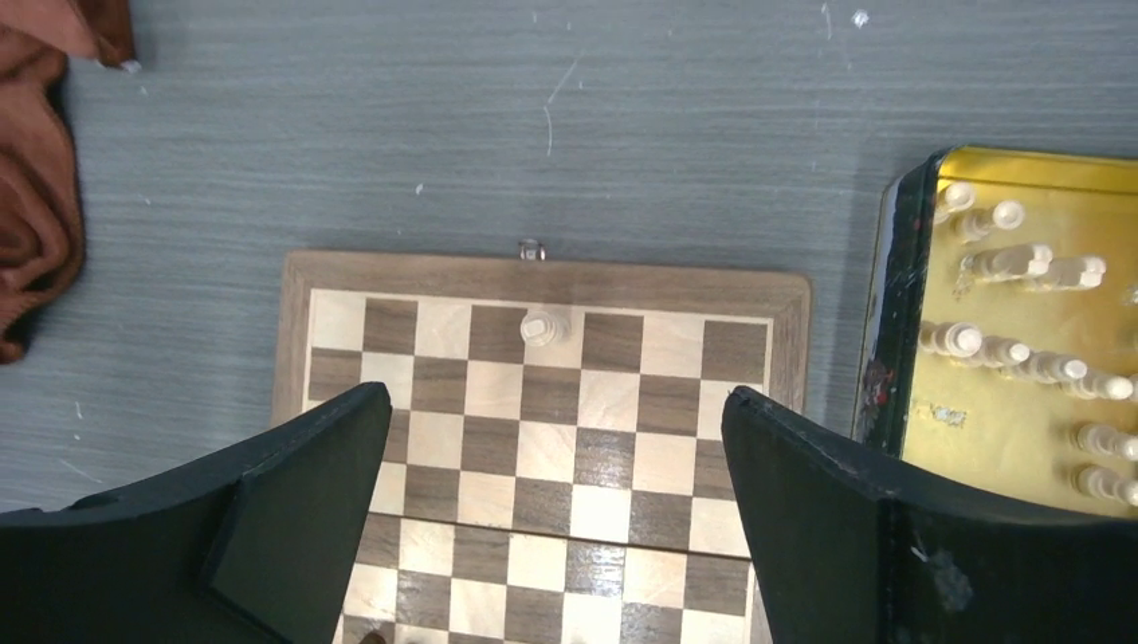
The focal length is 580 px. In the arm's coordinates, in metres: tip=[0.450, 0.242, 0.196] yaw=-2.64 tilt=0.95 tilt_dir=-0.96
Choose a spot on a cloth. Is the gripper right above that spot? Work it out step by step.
Cloth: pixel (53, 30)
Where the gripper would land: (600, 384)
Gap right in the image ~ -0.321 m
Gap up in the image ~ 0.210 m
Image right, in the arm's axes = (cos(yaw), sin(yaw)) = (cos(-2.64), sin(-2.64)) = (-0.877, -0.481)
Image up, in the arm's axes = (-sin(yaw), cos(yaw)) = (0.481, -0.877)
Move = gap right * image right + gap up * image up = -0.321 * (-0.877, -0.481) + 0.210 * (0.481, -0.877) = (0.383, -0.030) m
Target = tip + move = (0.450, 0.242) + (0.383, -0.030) = (0.833, 0.212) m
Distance to move = sqrt(0.383**2 + (-0.030)**2) = 0.384 m
Lined up (within 0.02 m)? 0.384 >= 0.02, so no
